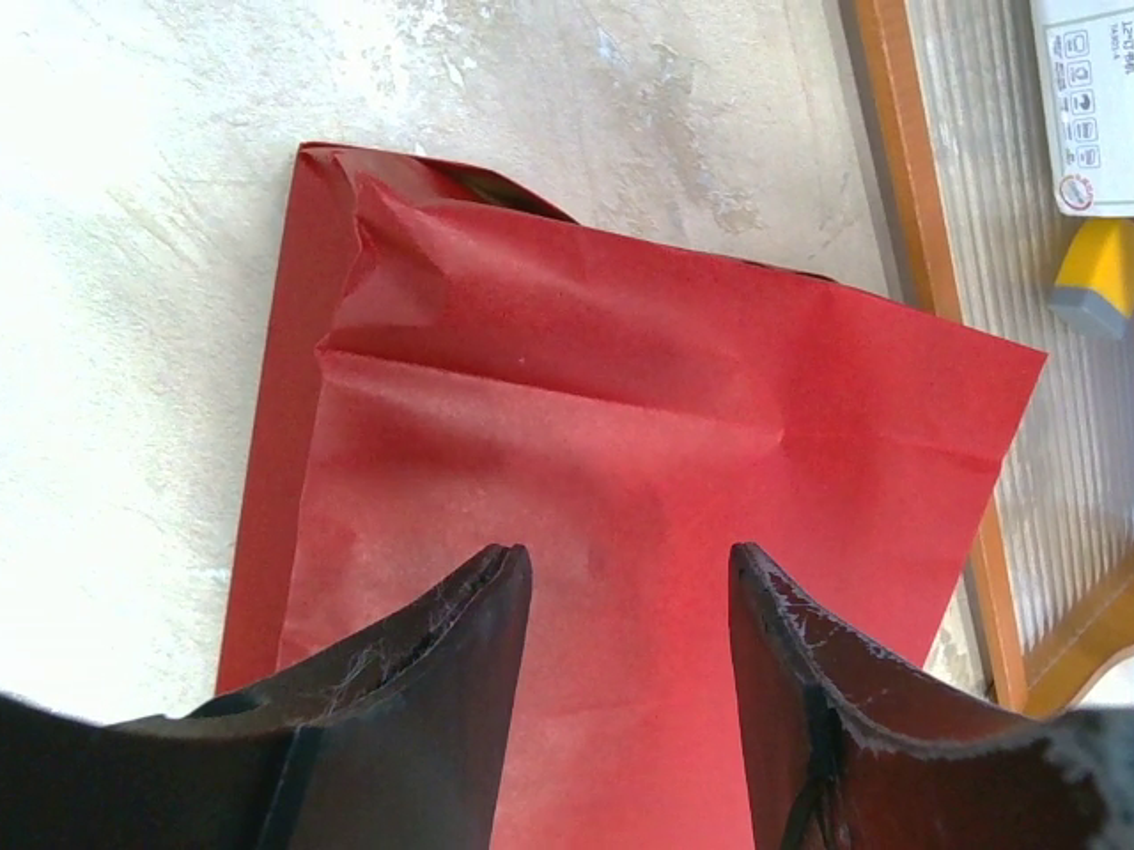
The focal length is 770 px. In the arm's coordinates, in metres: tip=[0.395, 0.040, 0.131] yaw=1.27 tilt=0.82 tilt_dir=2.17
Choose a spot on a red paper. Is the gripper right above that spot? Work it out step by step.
Red paper: at (599, 397)
Where the gripper would land: (539, 500)
Error right in the picture ≈ 0.014 m
Error up in the picture ≈ 0.024 m
Picture right, in the arm's axes = (cos(yaw), sin(yaw)) = (cos(1.27), sin(1.27)) = (0.296, 0.955)
Picture up, in the arm's axes = (-sin(yaw), cos(yaw)) = (-0.955, 0.296)
Move = error right × picture right + error up × picture up = 0.014 × (0.296, 0.955) + 0.024 × (-0.955, 0.296) = (-0.019, 0.020) m
Goal = tip + move = (0.395, 0.040) + (-0.019, 0.020) = (0.376, 0.060) m
Distance to move = √((-0.019)² + 0.020²) = 0.028 m
Lined up (within 0.02 m)? 0.028 ≥ 0.02, so no
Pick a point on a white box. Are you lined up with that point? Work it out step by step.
White box: at (1120, 48)
Where the gripper would land: (539, 500)
Error right in the picture ≈ 0.256 m
Error up in the picture ≈ 0.136 m
Picture right, in the arm's axes = (cos(yaw), sin(yaw)) = (cos(1.27), sin(1.27)) = (0.296, 0.955)
Picture up, in the arm's axes = (-sin(yaw), cos(yaw)) = (-0.955, 0.296)
Move = error right × picture right + error up × picture up = 0.256 × (0.296, 0.955) + 0.136 × (-0.955, 0.296) = (-0.054, 0.285) m
Goal = tip + move = (0.395, 0.040) + (-0.054, 0.285) = (0.341, 0.325) m
Distance to move = √((-0.054)² + 0.285²) = 0.290 m
Lined up (within 0.02 m)? 0.290 ≥ 0.02, so no
